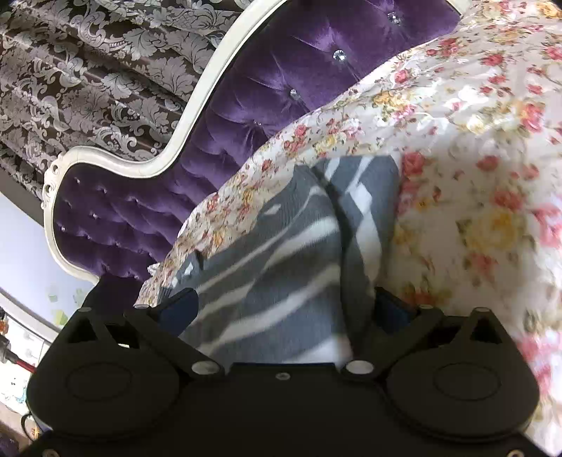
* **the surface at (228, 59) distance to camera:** 35.9 centimetres.
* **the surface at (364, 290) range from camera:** 12.8 centimetres.
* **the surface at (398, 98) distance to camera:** 21.1 centimetres.
